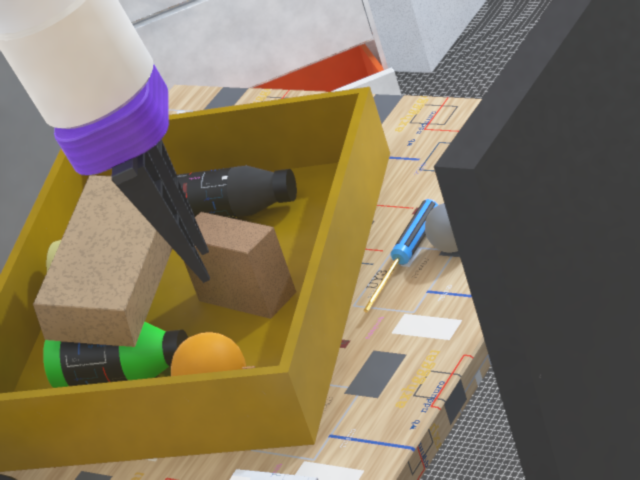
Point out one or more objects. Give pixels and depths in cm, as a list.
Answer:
- box [242, 267]: 173.7 cm

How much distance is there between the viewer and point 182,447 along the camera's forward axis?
1.64 meters

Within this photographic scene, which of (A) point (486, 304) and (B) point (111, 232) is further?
(B) point (111, 232)

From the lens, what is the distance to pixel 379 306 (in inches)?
68.42

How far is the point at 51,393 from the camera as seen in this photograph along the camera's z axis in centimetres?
163.5

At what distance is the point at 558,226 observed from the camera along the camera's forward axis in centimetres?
97.6

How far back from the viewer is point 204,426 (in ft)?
5.33

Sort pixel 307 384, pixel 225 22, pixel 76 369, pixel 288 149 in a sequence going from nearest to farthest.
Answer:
pixel 307 384 → pixel 76 369 → pixel 288 149 → pixel 225 22

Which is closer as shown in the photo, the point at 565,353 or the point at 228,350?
the point at 565,353

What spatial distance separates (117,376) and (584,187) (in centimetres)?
78.8

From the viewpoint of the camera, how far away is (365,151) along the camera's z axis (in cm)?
184.7

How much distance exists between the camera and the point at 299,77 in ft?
10.13

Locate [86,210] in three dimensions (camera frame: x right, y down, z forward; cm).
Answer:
(-19.9, -2.5, 175.8)

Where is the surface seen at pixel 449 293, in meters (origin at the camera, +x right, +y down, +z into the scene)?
(0.108, 0.045, 1.726)

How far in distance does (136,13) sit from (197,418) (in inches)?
53.06

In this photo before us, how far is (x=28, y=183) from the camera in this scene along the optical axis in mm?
2257

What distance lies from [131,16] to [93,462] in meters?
1.31

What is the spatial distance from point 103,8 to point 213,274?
723 millimetres
